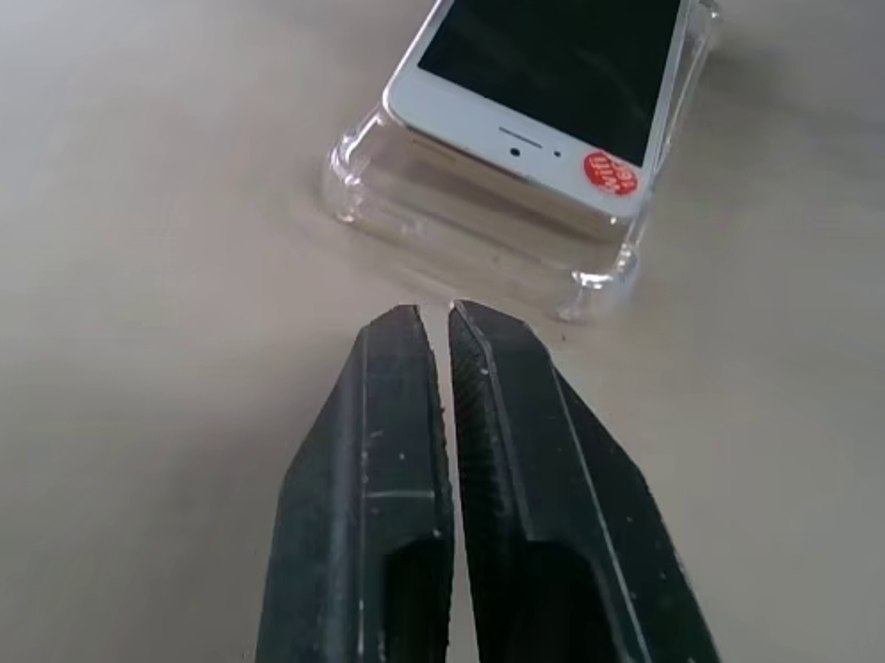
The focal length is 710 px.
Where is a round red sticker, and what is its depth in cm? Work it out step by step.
Location: (613, 177)
Edges: (584, 160), (635, 189)
Size in pixels = √((635 − 584)² + (189 − 160)²) = 59 px
Real size ≈ 1.1 cm
Distance = focal length × real size ÷ size in pixels = 710 × 1.1 ÷ 59 = 13.2 cm
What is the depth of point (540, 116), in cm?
14.0
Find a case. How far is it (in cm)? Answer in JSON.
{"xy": [463, 234], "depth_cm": 13.1}
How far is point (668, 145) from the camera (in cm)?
15.4
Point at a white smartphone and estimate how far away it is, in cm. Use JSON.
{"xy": [535, 79], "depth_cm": 14.7}
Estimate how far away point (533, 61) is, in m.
0.149
